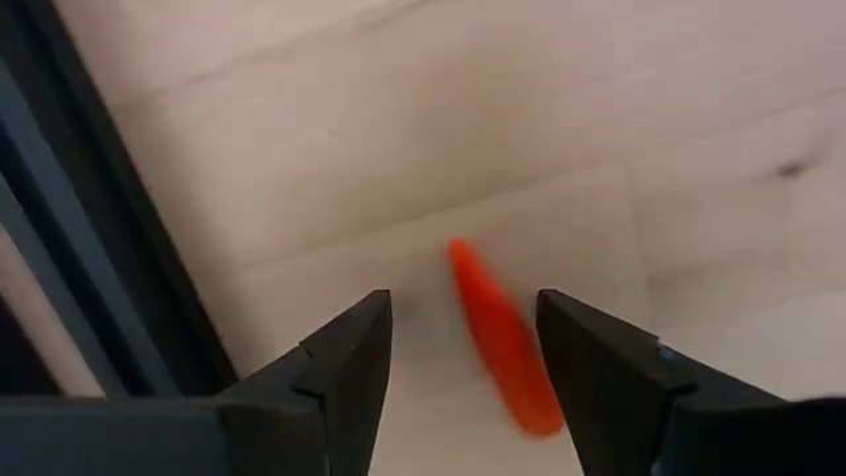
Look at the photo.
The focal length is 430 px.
the carrot depth from viewpoint: 11 cm.
side offset the carrot: Right: 1 cm.
